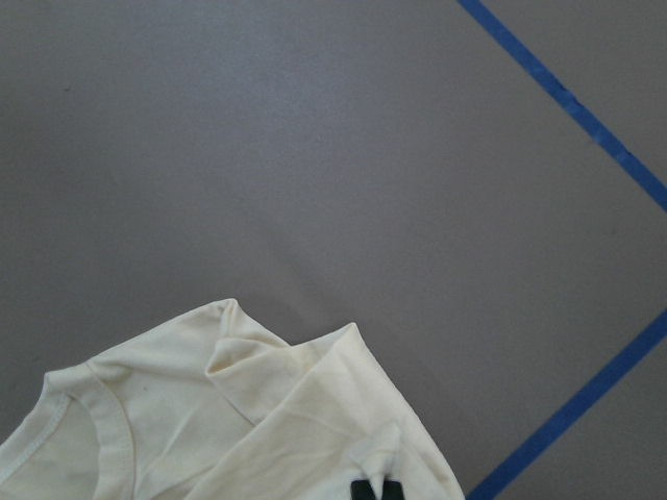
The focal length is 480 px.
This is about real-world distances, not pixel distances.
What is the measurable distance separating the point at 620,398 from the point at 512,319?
0.221 ft

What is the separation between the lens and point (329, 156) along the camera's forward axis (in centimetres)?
27.4

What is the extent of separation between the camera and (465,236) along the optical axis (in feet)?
0.868

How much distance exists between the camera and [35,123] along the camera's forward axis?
28.5 cm

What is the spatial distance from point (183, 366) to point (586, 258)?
0.730 feet

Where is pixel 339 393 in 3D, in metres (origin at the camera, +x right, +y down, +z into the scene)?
(0.002, 0.072, 0.239)

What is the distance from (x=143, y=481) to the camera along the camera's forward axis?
0.816 ft

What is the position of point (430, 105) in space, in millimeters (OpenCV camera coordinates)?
(55, -82, 276)

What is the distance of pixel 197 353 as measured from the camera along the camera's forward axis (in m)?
0.254

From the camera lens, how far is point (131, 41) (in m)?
0.290

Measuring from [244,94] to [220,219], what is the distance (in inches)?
2.97

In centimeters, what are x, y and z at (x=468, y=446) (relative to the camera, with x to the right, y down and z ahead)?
(6.9, 10.2, 24.9)

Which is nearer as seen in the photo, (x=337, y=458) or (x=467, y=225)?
(x=337, y=458)

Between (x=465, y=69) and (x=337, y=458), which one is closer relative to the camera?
(x=337, y=458)

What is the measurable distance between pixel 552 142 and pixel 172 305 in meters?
0.231

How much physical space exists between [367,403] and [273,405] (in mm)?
48

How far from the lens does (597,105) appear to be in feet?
0.892

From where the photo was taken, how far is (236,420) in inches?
9.91

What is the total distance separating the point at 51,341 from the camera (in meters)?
0.266

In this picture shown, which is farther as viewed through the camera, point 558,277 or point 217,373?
point 558,277

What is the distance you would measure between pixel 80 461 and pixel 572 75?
0.344 meters
